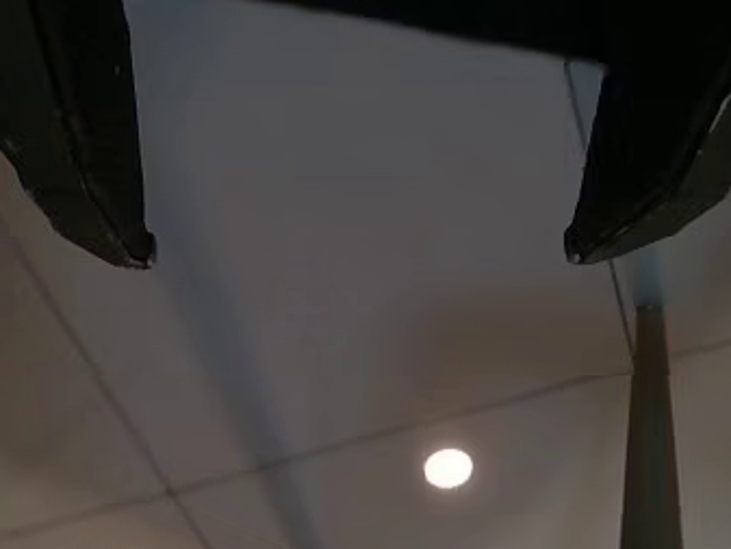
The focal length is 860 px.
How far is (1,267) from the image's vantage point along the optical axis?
946 mm

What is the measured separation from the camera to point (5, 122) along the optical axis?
79mm

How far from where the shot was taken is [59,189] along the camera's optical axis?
88 mm

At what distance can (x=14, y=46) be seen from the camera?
70 mm

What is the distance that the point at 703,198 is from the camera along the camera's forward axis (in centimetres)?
9.5

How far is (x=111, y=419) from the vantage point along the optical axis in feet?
3.398

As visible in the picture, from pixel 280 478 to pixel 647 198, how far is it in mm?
1026

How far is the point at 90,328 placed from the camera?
97.6cm

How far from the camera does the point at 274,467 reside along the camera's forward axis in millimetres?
1066

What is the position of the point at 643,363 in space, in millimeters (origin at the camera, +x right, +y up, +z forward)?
(275, -92, 876)

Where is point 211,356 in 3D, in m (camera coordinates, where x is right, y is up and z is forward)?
(-0.179, -0.099, 0.991)

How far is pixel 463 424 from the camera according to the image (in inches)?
40.49

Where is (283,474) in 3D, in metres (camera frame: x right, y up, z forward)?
(-0.104, -0.257, 1.071)
